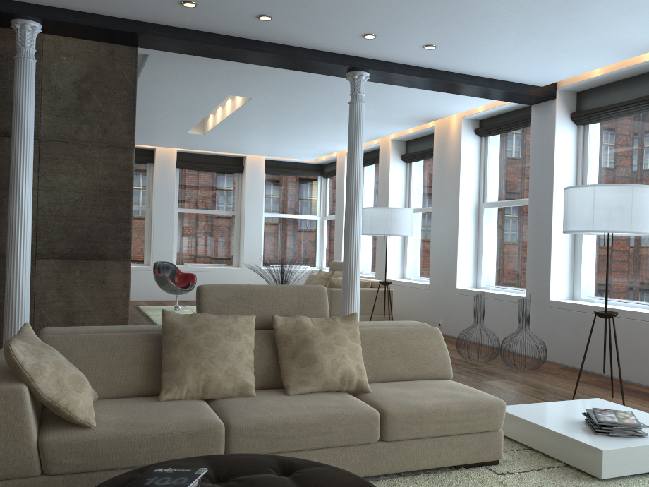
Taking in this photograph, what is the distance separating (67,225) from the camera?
17.7 ft

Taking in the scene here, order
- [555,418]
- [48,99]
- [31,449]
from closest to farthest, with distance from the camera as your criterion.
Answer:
[31,449] → [555,418] → [48,99]

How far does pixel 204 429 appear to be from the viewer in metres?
2.78

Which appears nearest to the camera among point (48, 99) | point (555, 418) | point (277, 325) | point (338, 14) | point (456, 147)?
point (277, 325)

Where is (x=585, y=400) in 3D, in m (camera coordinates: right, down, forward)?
(1.79, 1.08, 4.28)

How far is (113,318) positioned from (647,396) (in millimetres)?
4664

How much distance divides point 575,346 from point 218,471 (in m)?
5.17

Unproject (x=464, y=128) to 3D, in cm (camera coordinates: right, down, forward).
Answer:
(192, -157, 855)

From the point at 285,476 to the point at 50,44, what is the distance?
4.52 m

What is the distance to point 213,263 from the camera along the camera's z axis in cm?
1305

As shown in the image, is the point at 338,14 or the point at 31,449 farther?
the point at 338,14

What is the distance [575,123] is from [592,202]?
8.25ft

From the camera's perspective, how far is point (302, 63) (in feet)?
19.3

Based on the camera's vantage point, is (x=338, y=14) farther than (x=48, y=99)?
No

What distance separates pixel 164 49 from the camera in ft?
18.4

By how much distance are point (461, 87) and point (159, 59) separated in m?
3.11

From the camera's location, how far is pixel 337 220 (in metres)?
12.4

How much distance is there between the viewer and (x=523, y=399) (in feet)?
16.6

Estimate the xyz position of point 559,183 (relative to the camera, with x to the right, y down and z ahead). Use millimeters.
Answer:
(2600, -659, 6895)

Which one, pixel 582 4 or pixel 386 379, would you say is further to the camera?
pixel 582 4

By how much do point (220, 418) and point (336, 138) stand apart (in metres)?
8.02

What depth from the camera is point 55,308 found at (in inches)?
211

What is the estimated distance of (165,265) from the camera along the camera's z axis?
1102 cm
